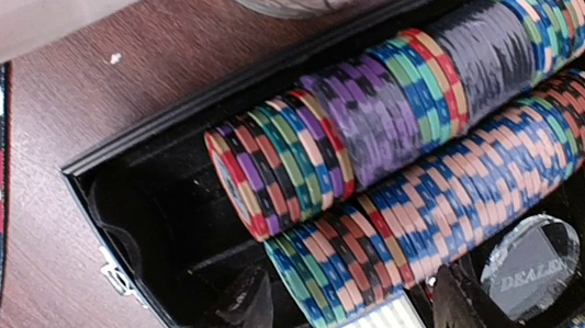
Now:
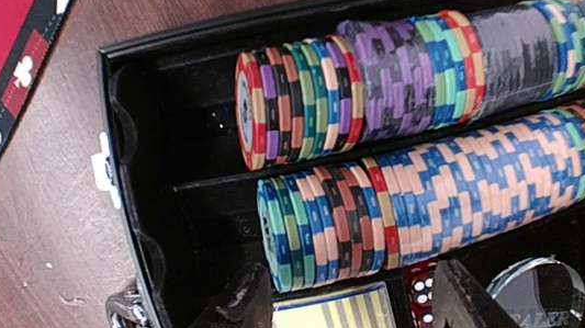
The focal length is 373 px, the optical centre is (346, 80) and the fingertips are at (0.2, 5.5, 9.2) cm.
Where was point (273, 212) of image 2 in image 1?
[294, 280]
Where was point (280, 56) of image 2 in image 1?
[253, 139]
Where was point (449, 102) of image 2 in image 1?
[435, 137]
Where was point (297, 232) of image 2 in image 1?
[321, 292]
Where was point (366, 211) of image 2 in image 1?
[377, 257]
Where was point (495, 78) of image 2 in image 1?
[476, 99]
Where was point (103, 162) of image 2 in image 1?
[114, 272]
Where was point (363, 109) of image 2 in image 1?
[353, 171]
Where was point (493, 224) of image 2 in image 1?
[492, 231]
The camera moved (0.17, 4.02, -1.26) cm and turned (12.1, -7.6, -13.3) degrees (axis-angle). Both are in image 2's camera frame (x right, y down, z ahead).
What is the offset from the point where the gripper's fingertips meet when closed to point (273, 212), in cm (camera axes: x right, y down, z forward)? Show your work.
In image 1: (294, 280)
Lens distortion: too large to triangulate
Depth ≈ 10.4 cm
Right of the camera ≈ -2.1 cm
Down from the camera ≈ 3.9 cm
Offset = (right, down, depth) - fingertips = (-2.1, 3.9, 10.4) - (0.2, 5.5, 9.2) = (-2.3, -1.6, 1.2) cm
Between the fingers? no
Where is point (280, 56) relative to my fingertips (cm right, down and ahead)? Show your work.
In image 1: (253, 139)
Lens distortion: small
Corrected for the turn = (253, 139) rotated by (-12.1, 7.6, 13.3) degrees = (280, 202)
Disparity in y = 202 - 56 = 146 px
Pixels from centre = 202 - 80 = 122 px
Depth = (focal length × move down - pixels from centre × move ahead) / disparity = (373 × 4.02 - 122 × (-1.26)) / 146 = (1499.46 - (-153.72)) / 146 = 1653.18 / 146 = 11.3 cm
Right of the camera = (x - centre x) × depth / focal length = (280 - 346) × 11.3 / 373 = -2.0 cm
Down from the camera = (y - centre y) × depth / focal length = (56 - 80) × 11.3 / 373 = -0.7 cm
Offset = (right, down, depth) - fingertips = (-2.0, -0.7, 11.3) - (0.2, 5.5, 9.2) = (-2.2, -6.2, 2.1) cm
Between the fingers? no
